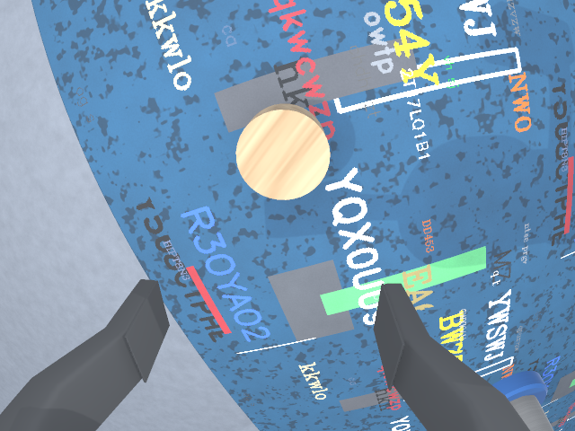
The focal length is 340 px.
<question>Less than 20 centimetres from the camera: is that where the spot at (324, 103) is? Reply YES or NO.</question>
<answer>YES.</answer>
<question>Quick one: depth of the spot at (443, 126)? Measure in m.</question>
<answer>0.15 metres.</answer>
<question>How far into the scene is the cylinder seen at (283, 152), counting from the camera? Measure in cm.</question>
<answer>14 centimetres.</answer>
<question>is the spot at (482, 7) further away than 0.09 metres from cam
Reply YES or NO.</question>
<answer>YES.</answer>
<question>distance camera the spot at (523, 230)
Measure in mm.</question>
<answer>177 millimetres.</answer>
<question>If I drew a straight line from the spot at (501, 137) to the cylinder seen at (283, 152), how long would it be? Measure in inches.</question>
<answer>5 inches.</answer>
